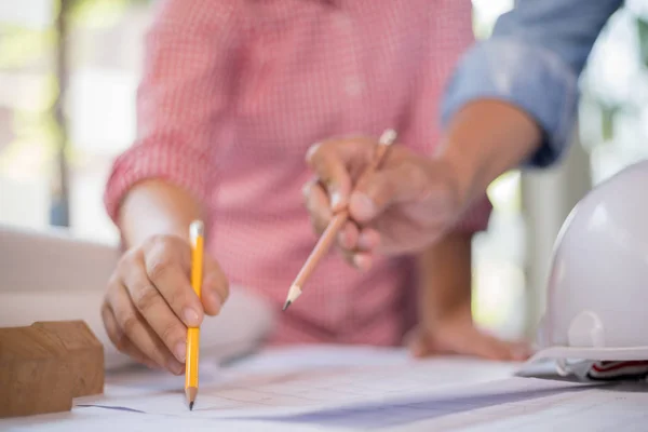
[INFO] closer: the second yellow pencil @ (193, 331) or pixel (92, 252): second yellow pencil @ (193, 331)
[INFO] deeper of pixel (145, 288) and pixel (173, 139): pixel (173, 139)
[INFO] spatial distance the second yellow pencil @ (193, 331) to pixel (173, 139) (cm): 30
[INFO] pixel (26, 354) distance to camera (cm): 73
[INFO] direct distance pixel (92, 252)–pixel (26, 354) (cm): 34
